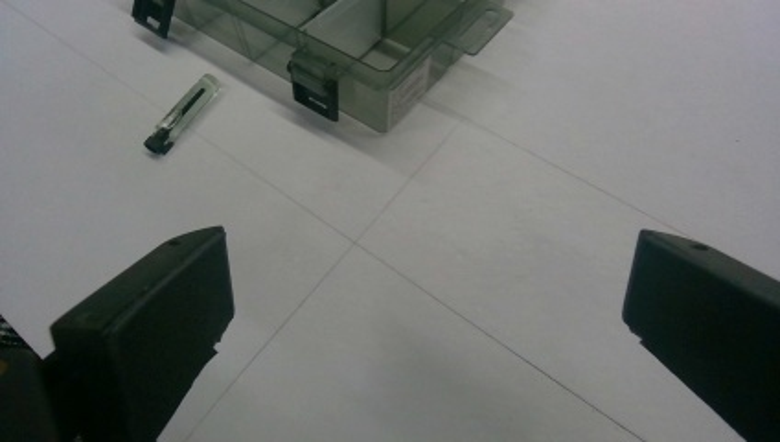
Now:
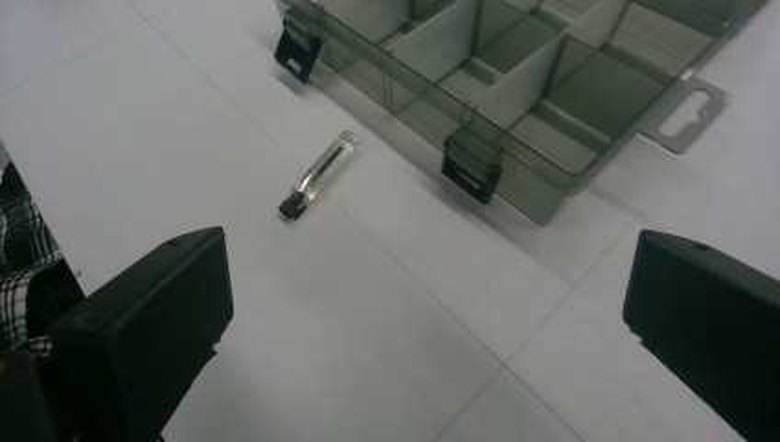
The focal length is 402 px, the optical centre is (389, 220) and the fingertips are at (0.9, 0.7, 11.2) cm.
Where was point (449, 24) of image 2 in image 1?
out of view
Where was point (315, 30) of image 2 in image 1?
out of view
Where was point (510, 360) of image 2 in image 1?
[360, 238]
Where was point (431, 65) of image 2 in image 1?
[279, 11]
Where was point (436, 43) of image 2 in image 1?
out of view
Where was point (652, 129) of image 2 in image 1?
[456, 42]
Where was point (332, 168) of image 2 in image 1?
[196, 108]
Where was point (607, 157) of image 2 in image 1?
[411, 59]
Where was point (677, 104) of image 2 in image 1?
[473, 21]
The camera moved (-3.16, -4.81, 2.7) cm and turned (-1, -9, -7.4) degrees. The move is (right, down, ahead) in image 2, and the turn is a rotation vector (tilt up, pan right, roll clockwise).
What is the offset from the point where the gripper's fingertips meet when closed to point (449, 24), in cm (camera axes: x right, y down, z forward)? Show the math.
Same point in image 1: out of view, so can't triangulate
Depth by eye ≈ 19.4 cm
Right of the camera = (x − centre x) × depth / focal length = (449 − 389) × 19.4 / 402 = 2.9 cm
Down from the camera = (y − centre y) × depth / focal length = (24 − 220) × 19.4 / 402 = -9.5 cm
Offset = (right, down, depth) − fingertips = (2.9, -9.5, 19.4) − (0.9, 0.7, 11.2) = (2.0, -10.2, 8.2) cm
Would closing now pinch that exact spot? no
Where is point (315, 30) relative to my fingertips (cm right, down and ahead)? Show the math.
Same point in image 1: out of view, so can't triangulate
Depth by eye ≈ 20.1 cm
Right of the camera = (x − centre x) × depth / focal length = (315 − 389) × 20.1 / 402 = -3.7 cm
Down from the camera = (y − centre y) × depth / focal length = (30 − 220) × 20.1 / 402 = -9.5 cm
Offset = (right, down, depth) − fingertips = (-3.7, -9.5, 20.1) − (0.9, 0.7, 11.2) = (-4.6, -10.2, 8.9) cm
Would closing now pinch that exact spot? no
